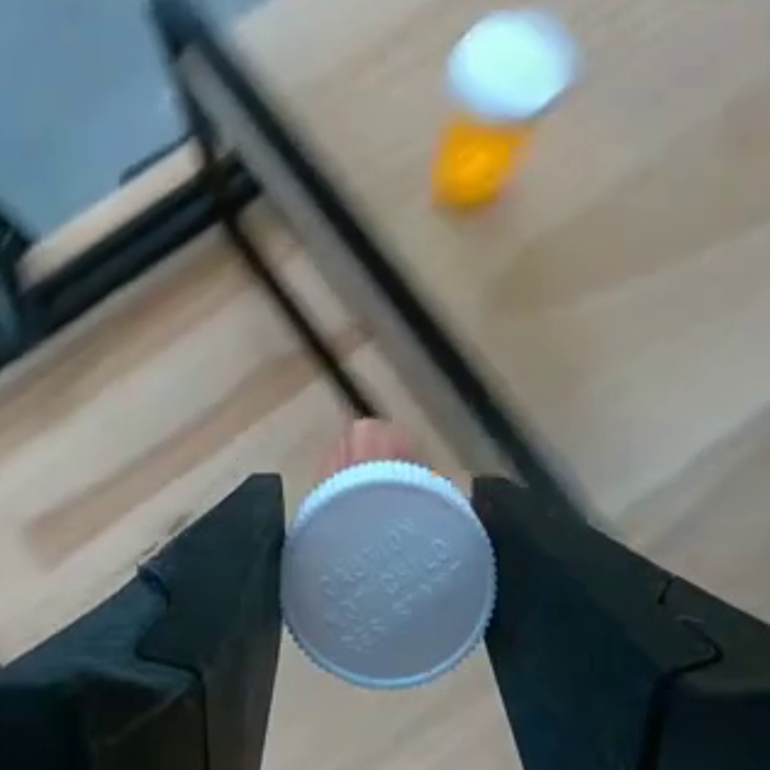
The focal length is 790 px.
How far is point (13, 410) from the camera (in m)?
0.38
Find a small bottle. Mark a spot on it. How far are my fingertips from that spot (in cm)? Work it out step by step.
Where the fingertips would meet: pixel (393, 516), depth ≈ 11.0 cm
Small bottle: pixel (386, 571), depth ≈ 9.2 cm
Ahead = object depth − fingertip depth = 9.2 − 11.0 = -1.8 cm
Right of the fingertips ≈ -0.2 cm
Down from the fingertips ≈ 0.3 cm
Total distance = √(ahead² + right² + down²) = √((-1.8)² + (-0.2)² + 0.3²) = 1.8 cm
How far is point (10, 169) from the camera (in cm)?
133.4
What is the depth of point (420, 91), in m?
0.25
